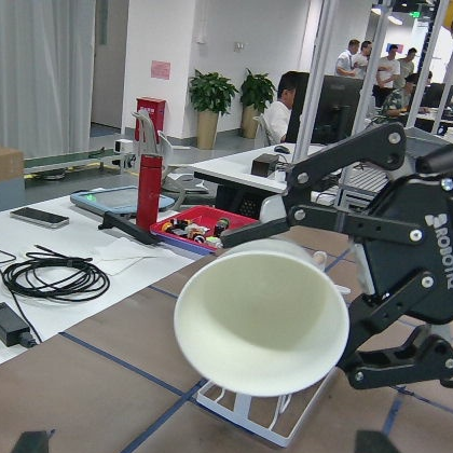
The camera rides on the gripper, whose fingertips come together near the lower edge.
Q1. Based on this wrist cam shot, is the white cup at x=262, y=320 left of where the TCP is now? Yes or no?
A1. no

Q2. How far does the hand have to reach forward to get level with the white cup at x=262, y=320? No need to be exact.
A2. around 15 cm

